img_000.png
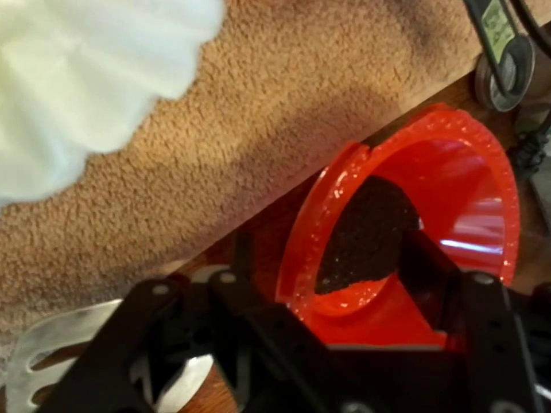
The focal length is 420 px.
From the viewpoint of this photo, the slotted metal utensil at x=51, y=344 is twelve centimetres away.
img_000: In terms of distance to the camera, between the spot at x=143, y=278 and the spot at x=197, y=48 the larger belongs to the spot at x=143, y=278.
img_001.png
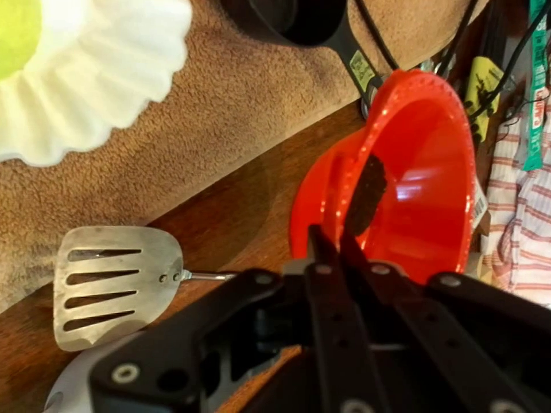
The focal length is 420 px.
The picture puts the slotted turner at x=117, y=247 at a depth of twenty-two centimetres.
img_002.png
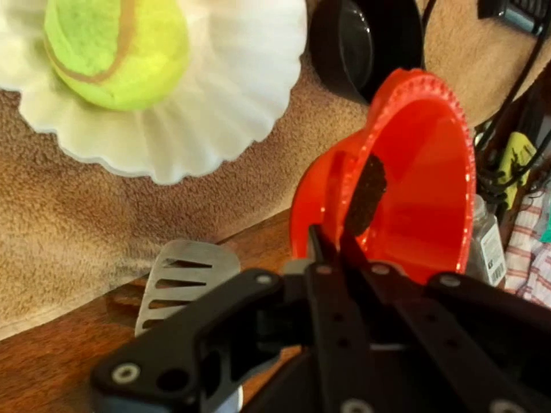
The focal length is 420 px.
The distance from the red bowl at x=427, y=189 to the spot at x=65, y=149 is eighteen centimetres.
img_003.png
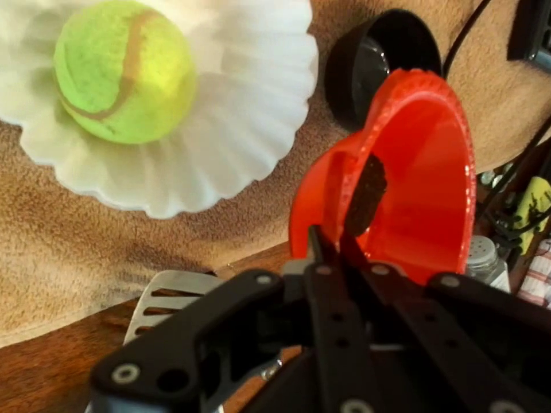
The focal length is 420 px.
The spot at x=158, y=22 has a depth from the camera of eighteen centimetres.
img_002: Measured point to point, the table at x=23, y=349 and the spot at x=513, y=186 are forty-nine centimetres apart.
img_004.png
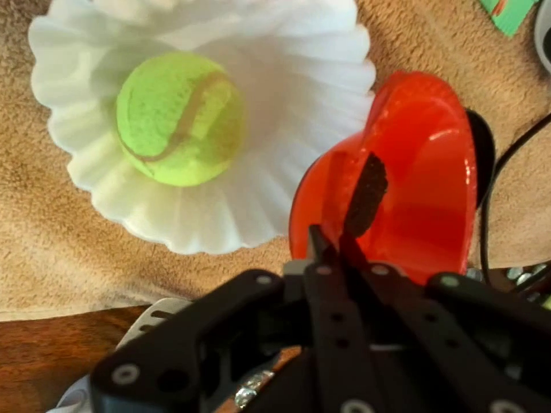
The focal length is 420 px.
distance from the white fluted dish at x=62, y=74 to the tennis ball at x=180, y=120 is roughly six centimetres
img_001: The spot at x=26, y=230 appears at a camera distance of twenty-one centimetres.
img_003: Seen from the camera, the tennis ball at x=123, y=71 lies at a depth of seventeen centimetres.
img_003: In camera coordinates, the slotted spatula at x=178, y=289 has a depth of twenty-five centimetres.
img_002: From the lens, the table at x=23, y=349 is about twenty-three centimetres away.
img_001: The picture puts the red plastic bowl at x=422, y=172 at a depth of twenty-three centimetres.
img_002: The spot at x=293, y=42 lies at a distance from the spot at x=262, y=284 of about sixteen centimetres.
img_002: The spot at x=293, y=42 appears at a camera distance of twenty-three centimetres.
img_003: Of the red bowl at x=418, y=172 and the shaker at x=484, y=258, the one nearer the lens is the red bowl.
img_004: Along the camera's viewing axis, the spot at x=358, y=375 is eight centimetres out.
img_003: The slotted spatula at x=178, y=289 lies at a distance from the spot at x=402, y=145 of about fifteen centimetres.
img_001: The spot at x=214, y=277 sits thirty centimetres from the camera.
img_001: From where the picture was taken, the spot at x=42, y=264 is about twenty-two centimetres away.
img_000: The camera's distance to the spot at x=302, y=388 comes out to seven centimetres.
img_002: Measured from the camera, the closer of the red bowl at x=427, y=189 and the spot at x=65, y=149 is the spot at x=65, y=149.
